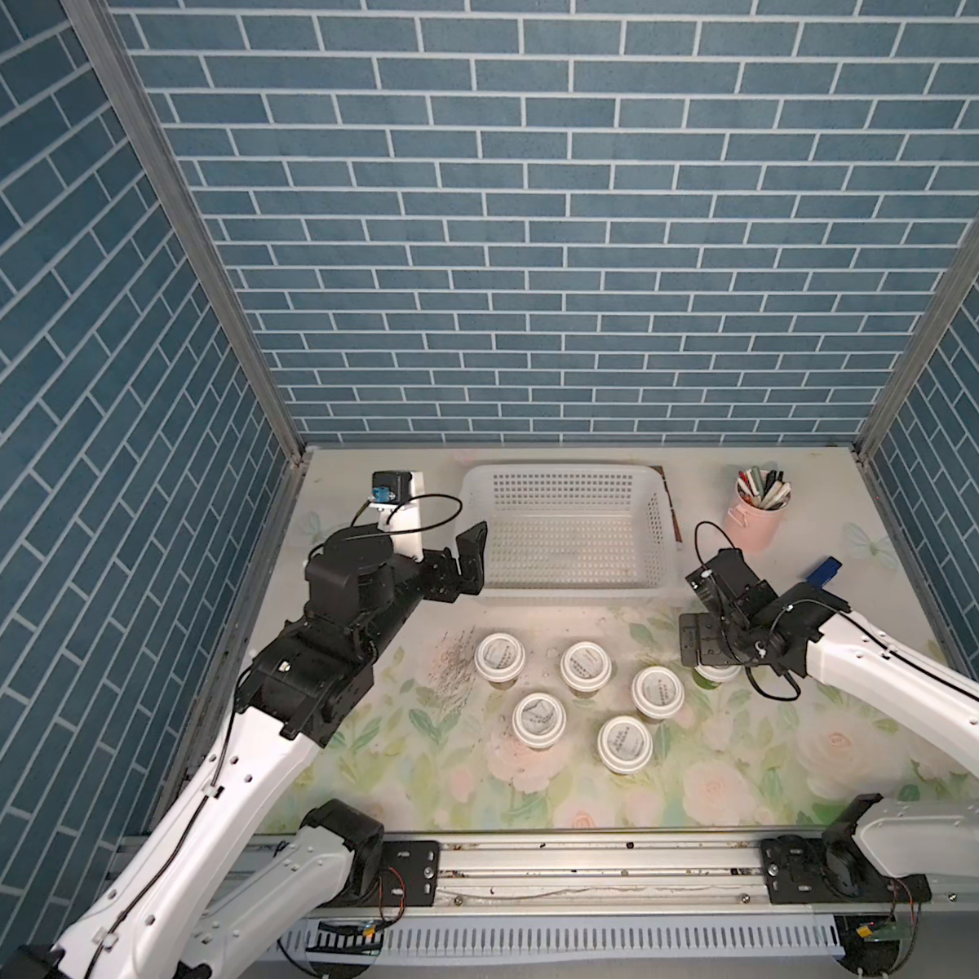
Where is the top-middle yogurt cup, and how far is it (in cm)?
(586, 667), 86.3 cm
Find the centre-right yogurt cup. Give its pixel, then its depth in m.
(657, 693), 0.842 m
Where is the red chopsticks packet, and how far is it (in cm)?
(671, 497), 113.7 cm
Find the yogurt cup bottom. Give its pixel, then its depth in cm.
(624, 744), 79.3 cm
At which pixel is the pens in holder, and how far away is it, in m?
(766, 490), 1.034 m
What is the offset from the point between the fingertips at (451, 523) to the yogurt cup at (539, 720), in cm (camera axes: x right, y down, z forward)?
10.0, 27.3, 11.0
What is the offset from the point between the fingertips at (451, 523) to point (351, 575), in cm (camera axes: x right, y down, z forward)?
-4.0, 3.3, -22.6
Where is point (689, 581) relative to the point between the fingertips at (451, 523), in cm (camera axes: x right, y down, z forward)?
27.5, 6.5, -2.2
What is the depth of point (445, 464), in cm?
122.1
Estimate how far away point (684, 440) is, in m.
1.272
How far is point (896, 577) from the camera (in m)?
1.049
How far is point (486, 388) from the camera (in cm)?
116.1
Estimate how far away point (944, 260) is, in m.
0.966
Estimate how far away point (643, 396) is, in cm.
117.1
